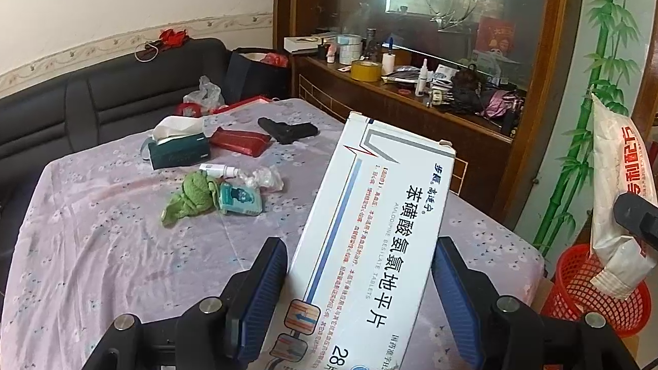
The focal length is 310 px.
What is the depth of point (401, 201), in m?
0.12
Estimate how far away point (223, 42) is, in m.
1.68
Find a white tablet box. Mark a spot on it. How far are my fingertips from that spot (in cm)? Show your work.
Where the fingertips would meet: pixel (359, 244), depth ≈ 13.1 cm
White tablet box: pixel (362, 256), depth ≈ 11.0 cm
Ahead = object depth − fingertip depth = 11.0 − 13.1 = -2.1 cm
Right of the fingertips ≈ 0.1 cm
Down from the fingertips ≈ 0.0 cm
Total distance = √(ahead² + right² + down²) = √((-2.1)² + 0.1² + 0.0²) = 2.1 cm
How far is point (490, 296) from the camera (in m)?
0.08
